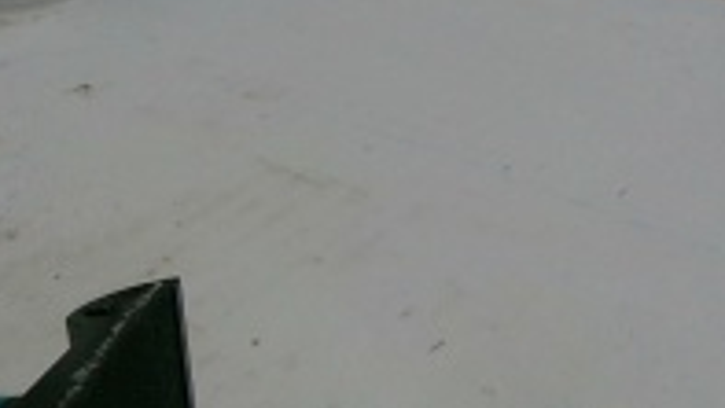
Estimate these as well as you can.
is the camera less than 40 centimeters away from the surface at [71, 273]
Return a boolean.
True
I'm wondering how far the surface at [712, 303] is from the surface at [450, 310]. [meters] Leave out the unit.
0.065
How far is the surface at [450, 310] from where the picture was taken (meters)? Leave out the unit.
0.200
